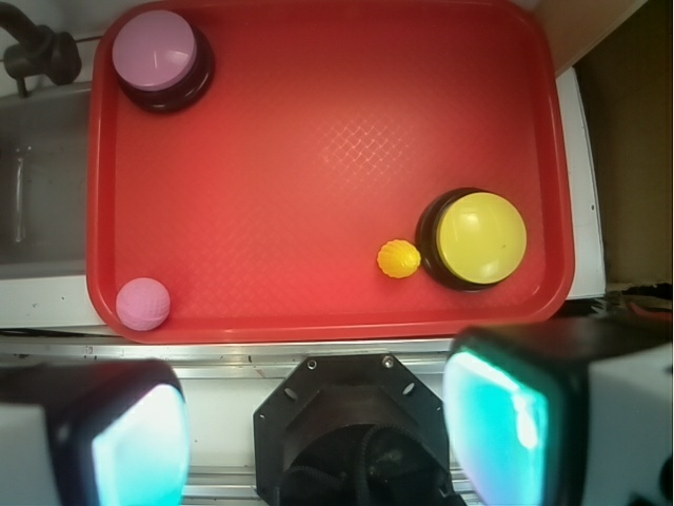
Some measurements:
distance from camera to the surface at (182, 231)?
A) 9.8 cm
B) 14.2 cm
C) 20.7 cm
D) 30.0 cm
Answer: D
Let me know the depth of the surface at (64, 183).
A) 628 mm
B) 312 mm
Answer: B
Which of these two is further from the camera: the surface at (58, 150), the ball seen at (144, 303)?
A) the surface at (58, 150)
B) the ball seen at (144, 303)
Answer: A
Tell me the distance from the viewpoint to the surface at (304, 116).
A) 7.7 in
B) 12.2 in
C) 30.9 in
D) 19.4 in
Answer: B
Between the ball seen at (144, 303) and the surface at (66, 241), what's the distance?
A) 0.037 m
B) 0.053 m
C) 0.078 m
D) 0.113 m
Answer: D
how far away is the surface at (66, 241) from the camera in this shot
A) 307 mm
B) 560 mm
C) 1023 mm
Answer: A
